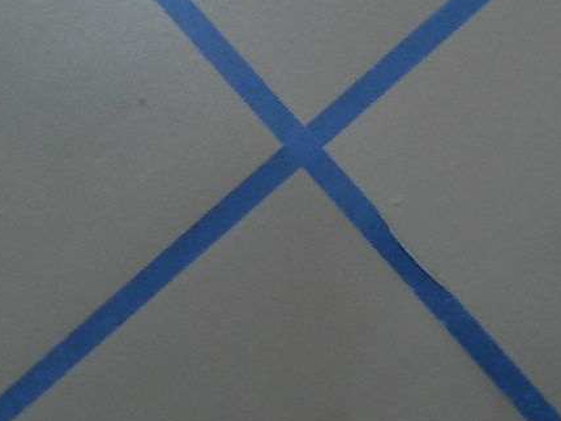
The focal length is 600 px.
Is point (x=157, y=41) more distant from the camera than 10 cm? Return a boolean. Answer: true
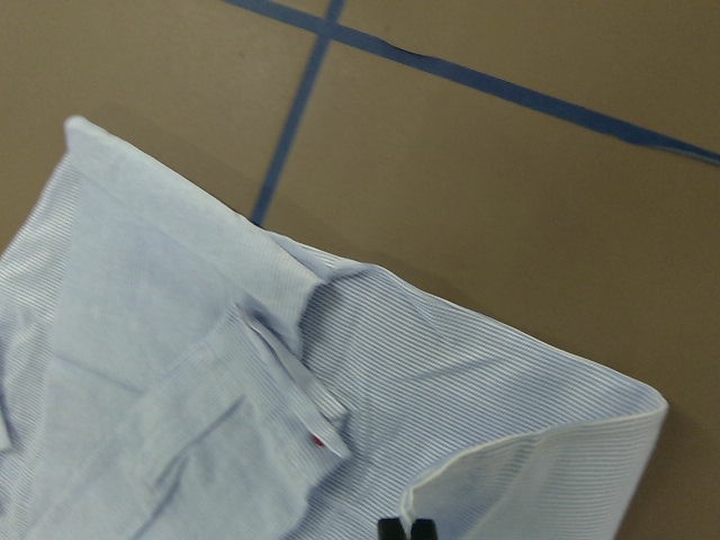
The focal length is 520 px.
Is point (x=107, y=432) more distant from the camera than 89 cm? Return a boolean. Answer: false
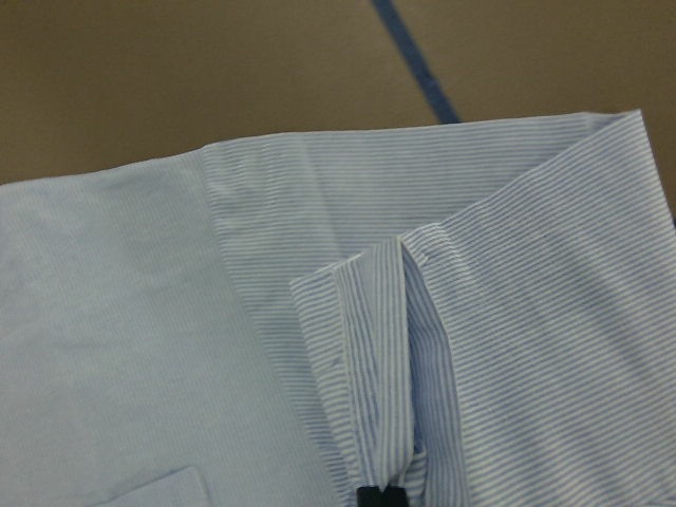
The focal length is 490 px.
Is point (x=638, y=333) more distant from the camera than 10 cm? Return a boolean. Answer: true
